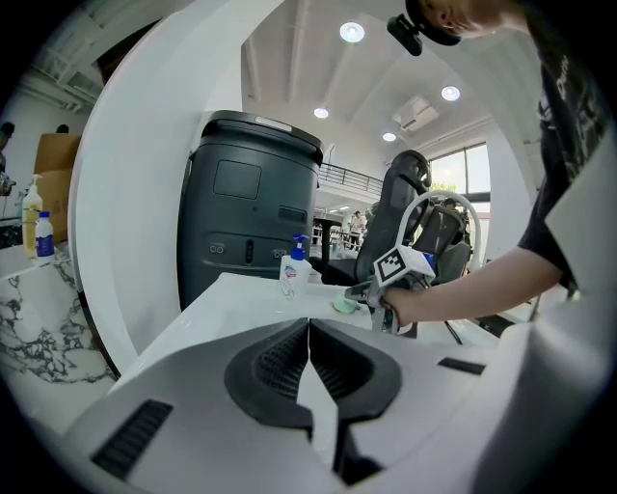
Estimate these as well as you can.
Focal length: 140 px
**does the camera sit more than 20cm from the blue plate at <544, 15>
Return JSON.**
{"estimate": null}

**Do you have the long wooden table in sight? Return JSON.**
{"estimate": false}

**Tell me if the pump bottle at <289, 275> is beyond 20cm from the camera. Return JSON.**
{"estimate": true}

